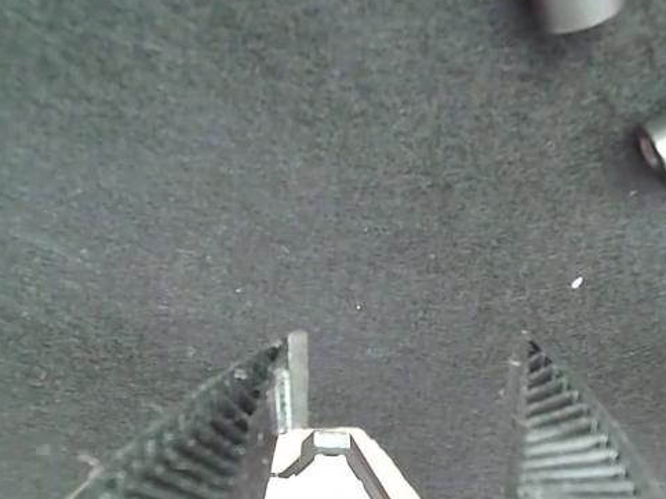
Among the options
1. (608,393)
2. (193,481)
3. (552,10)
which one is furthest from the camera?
(608,393)

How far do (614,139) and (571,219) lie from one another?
22 millimetres

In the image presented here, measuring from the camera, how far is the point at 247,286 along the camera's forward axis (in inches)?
6.42

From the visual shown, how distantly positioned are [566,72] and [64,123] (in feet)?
0.36

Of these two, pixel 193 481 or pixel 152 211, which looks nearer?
pixel 193 481

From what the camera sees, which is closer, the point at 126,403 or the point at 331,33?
the point at 331,33

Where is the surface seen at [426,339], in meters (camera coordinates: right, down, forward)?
(0.026, 0.025, 0.173)

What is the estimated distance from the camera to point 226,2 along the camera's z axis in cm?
12.8

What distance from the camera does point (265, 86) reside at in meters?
0.14

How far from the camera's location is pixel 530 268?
160 mm

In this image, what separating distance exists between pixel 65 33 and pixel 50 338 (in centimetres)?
8.3

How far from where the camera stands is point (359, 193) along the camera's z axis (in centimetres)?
14.8

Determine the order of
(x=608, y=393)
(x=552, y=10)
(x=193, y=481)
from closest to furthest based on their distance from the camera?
(x=193, y=481) < (x=552, y=10) < (x=608, y=393)

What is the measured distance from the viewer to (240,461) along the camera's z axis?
3.74 inches

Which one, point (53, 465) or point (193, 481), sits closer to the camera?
point (193, 481)

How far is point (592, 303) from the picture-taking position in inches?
6.51

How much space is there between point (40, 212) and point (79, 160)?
0.02m

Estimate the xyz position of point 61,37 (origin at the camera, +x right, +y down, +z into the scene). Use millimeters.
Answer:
(-56, -43, 132)

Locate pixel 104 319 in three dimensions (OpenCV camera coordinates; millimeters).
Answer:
(-61, 19, 169)

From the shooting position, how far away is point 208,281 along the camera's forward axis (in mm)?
162

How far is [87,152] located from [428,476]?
0.14m

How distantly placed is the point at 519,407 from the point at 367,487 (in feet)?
0.35

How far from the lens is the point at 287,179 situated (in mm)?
146
